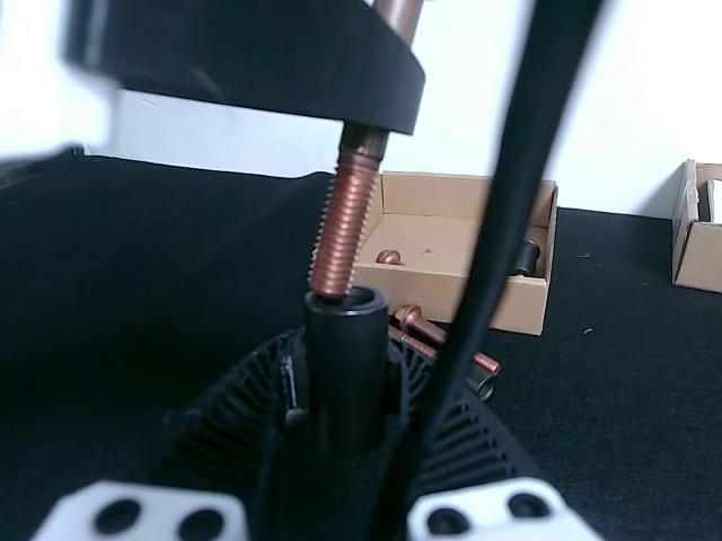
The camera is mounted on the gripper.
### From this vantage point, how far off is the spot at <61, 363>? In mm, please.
330

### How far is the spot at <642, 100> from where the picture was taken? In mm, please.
375

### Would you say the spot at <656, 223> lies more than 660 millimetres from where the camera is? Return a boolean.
False

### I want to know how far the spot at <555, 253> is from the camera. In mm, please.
382

